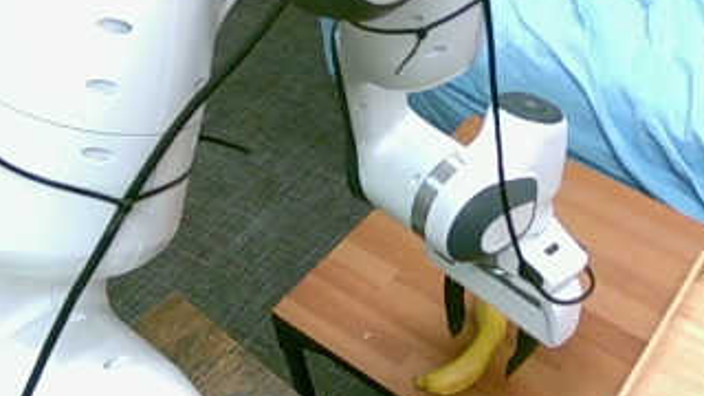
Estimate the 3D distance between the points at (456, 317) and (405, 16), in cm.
53.1
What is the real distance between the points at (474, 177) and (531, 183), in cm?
6.2
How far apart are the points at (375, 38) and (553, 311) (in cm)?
39.8
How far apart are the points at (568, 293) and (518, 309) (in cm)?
6.8
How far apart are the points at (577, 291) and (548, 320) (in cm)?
4.2
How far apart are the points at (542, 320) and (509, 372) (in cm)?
11.8
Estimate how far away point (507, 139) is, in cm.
81.2
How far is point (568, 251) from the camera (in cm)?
90.5
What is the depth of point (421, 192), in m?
0.801
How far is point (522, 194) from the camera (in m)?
0.804
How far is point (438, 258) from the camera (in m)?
1.012
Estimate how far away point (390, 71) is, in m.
0.643
